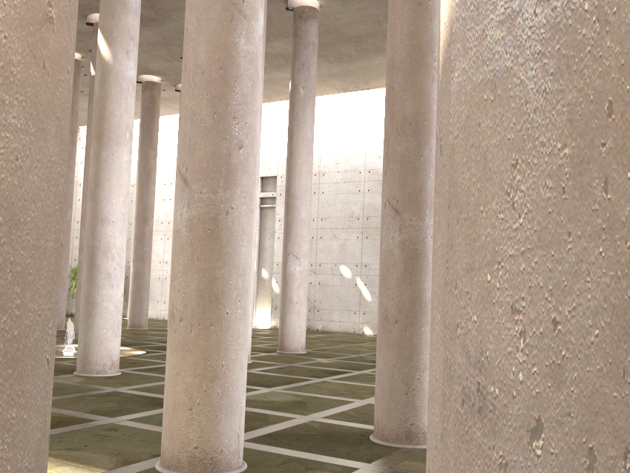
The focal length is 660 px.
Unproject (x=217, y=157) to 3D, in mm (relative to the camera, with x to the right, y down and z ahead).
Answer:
(-936, -758, 6308)

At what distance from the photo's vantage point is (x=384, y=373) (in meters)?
7.81

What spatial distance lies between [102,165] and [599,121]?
40.5 feet

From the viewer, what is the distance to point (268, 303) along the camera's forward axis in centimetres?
3179

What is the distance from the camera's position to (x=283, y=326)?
62.6ft

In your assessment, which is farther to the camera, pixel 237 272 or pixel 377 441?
pixel 377 441

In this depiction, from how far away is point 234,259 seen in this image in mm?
6316

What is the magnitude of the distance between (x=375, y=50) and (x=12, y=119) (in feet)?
75.0

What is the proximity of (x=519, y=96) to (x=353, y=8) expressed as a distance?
65.2 ft

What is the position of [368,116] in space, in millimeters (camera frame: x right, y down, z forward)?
(2416, -5397, 29858)

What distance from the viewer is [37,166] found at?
1.99 m

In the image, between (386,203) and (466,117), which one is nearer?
(466,117)

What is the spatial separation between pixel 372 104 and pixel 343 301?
8.96m

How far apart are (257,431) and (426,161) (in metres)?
3.89

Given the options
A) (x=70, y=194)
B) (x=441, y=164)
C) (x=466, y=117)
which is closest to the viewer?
(x=466, y=117)

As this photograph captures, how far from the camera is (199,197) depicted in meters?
6.28

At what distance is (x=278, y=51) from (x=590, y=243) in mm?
23764

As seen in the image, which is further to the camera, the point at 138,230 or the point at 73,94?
the point at 138,230

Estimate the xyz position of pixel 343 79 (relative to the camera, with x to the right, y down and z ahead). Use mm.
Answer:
(1180, -6408, 26958)

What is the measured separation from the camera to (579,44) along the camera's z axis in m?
1.57

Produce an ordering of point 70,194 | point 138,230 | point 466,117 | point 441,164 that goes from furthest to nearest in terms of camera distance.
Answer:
1. point 138,230
2. point 70,194
3. point 441,164
4. point 466,117

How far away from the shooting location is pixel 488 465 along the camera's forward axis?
5.22 ft

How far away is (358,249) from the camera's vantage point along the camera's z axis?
29.5 metres
